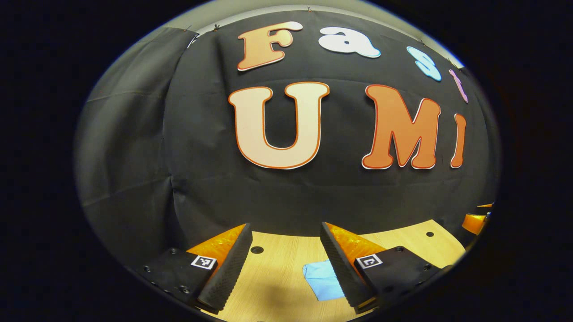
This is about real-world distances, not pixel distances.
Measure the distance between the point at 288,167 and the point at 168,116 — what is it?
0.54 metres

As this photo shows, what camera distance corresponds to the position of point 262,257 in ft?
1.45

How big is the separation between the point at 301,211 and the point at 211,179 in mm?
387

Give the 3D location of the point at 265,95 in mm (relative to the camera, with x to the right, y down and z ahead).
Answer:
(-66, -249, 410)

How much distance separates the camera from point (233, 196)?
563 mm

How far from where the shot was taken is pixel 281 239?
0.56 m

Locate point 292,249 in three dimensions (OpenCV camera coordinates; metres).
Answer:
(0.026, 0.398, 0.491)

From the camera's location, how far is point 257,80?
40.3 centimetres

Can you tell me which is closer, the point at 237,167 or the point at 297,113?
the point at 297,113

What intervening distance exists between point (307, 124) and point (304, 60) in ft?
0.84

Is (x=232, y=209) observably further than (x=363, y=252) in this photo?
Yes

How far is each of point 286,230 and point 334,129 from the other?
0.48 m

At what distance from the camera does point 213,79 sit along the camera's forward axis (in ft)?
1.51

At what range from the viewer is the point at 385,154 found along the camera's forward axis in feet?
1.18

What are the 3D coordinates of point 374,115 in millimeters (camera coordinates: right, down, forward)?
(257, -162, 337)

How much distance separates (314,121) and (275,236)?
1.880ft

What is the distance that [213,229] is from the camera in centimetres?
54.4

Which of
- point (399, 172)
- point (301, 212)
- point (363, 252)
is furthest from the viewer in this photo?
point (301, 212)

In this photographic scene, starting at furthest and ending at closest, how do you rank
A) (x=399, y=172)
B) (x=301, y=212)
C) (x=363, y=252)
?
1. (x=301, y=212)
2. (x=399, y=172)
3. (x=363, y=252)

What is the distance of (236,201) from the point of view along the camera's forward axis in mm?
567

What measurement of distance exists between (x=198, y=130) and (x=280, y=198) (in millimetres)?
440

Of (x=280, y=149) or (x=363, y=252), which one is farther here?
(x=280, y=149)

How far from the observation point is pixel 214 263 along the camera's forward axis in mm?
62
